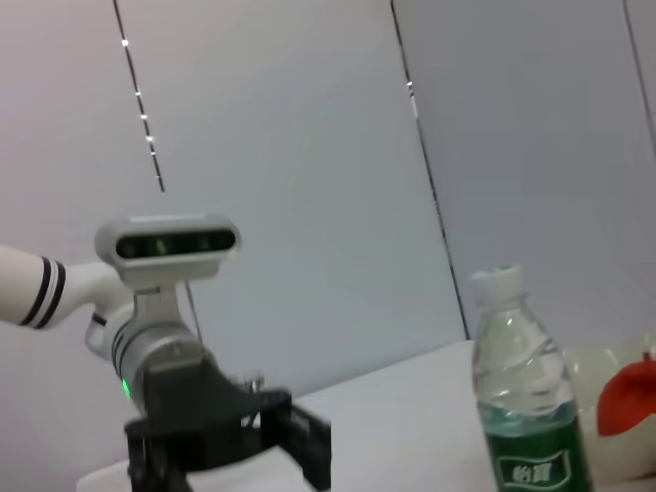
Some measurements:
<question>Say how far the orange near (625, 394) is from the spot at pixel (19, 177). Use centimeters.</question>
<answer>72.7 cm</answer>
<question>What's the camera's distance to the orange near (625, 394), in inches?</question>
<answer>18.5 in</answer>
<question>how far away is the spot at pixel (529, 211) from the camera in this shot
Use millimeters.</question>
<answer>803 mm</answer>
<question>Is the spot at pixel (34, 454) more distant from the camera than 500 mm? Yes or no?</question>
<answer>yes</answer>
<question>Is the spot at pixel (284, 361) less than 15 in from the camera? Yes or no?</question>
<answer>no</answer>
